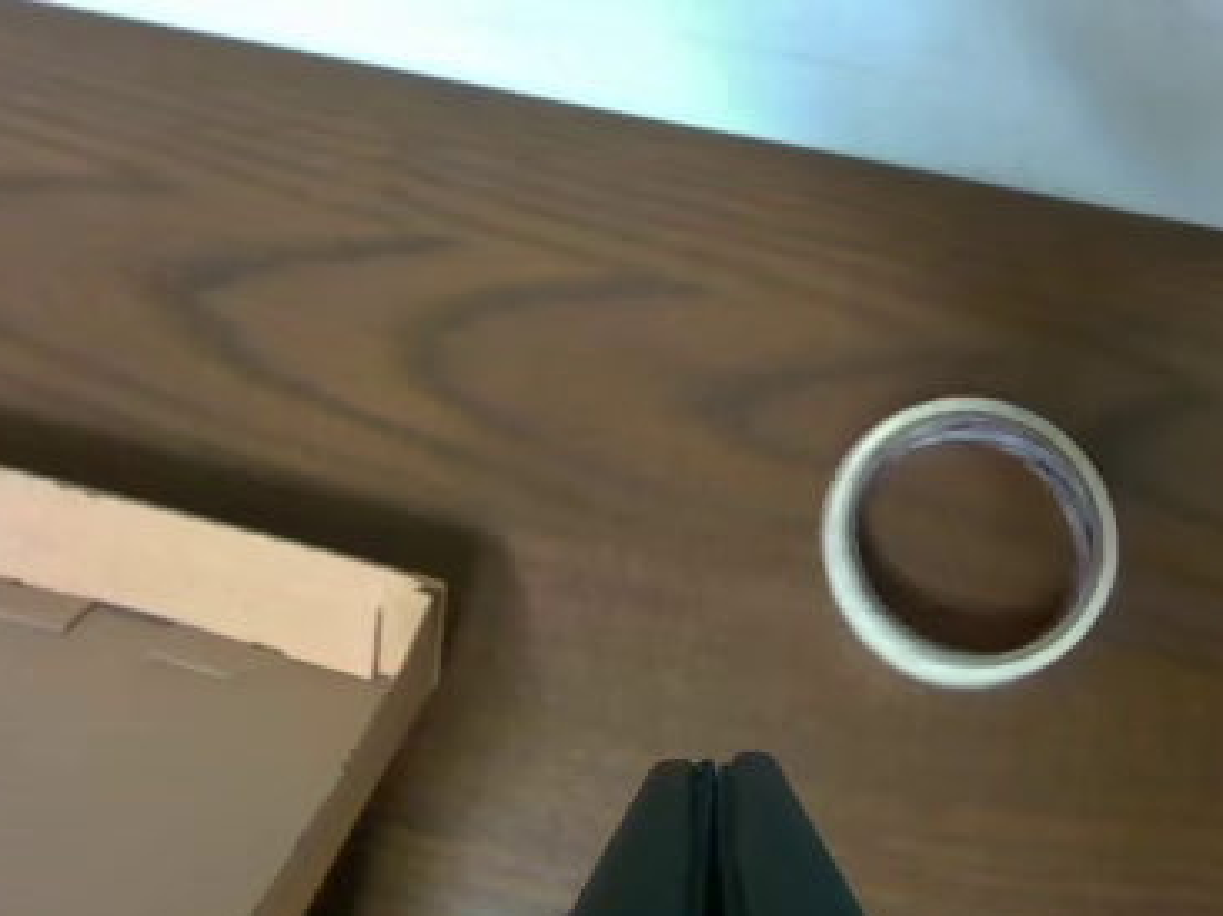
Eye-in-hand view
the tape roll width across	0.099 metres.
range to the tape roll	0.378 metres.
